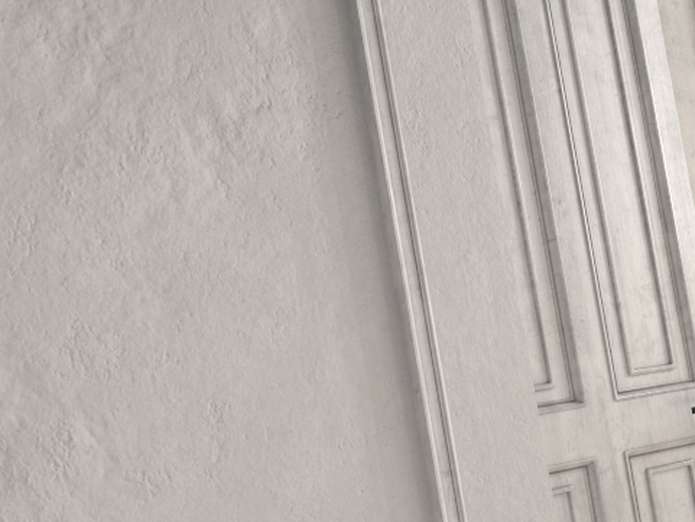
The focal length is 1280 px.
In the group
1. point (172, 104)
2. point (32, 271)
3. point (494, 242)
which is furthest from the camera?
point (494, 242)

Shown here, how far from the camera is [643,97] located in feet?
13.6

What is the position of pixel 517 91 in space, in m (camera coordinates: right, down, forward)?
(0.52, -0.51, 3.91)

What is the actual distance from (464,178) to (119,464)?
1296mm

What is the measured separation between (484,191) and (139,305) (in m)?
1.10

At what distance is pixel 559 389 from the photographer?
3.77 m

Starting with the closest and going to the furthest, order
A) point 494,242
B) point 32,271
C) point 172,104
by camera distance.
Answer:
point 32,271 → point 172,104 → point 494,242

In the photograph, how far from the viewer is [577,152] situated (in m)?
3.98

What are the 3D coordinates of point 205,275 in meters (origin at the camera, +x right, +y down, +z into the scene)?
(-0.35, 0.04, 3.28)

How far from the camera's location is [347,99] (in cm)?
358

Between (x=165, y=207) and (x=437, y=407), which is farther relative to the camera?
(x=437, y=407)

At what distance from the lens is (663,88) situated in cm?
418

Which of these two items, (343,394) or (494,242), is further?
(494,242)

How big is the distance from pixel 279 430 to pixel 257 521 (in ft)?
0.78

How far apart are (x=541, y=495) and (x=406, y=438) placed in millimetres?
468

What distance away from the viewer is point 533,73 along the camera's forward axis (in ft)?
12.9

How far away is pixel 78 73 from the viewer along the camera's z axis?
324cm

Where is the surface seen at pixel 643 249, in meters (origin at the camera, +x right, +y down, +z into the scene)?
(0.94, -0.04, 4.03)

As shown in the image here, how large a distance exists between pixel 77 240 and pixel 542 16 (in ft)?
5.46

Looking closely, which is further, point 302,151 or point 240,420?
point 302,151

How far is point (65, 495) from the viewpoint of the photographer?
301cm

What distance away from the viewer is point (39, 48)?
10.5 feet

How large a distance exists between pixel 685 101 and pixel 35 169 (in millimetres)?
2515
